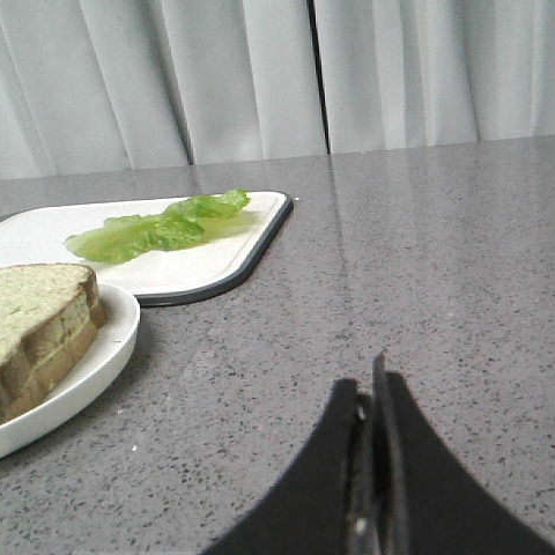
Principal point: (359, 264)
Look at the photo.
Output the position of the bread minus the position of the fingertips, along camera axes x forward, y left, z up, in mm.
191, 170, 6

